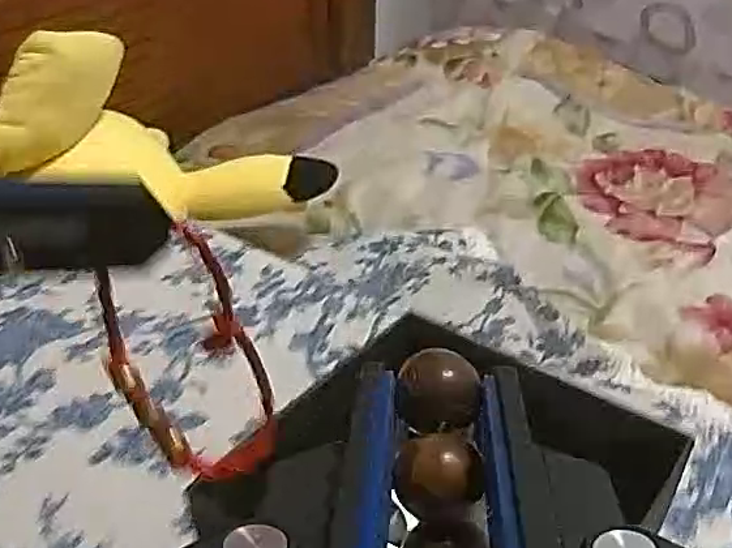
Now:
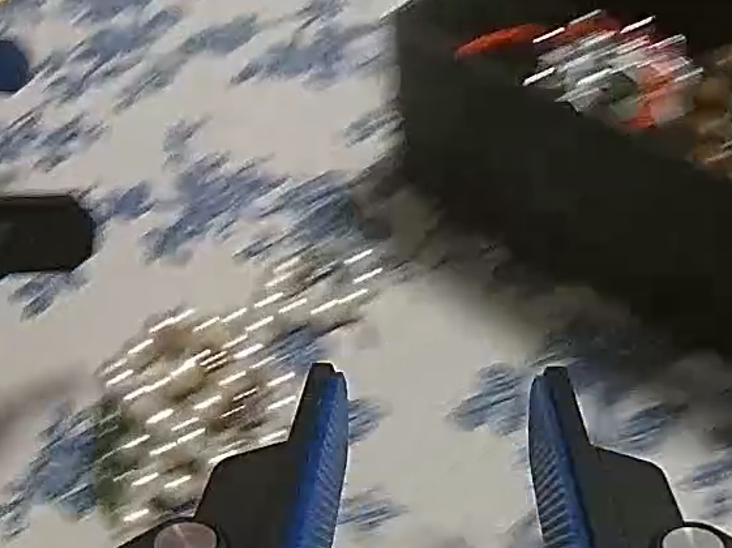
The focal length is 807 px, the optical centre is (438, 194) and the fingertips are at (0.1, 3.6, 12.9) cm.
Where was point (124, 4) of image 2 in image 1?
[7, 357]
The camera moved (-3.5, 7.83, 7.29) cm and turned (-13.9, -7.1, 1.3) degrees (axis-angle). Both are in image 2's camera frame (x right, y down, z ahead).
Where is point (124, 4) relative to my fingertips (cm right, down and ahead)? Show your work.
Same point in image 1: (7, 357)
Lens distortion: too large to triangulate
Depth by eye ≈ 32.7 cm
Right of the camera ≈ -13.7 cm
Down from the camera ≈ -8.3 cm
Offset = (right, down, depth) - fingertips = (-13.7, -8.3, 32.7) - (0.1, 3.6, 12.9) = (-13.8, -11.9, 19.8) cm
Between the fingers? no
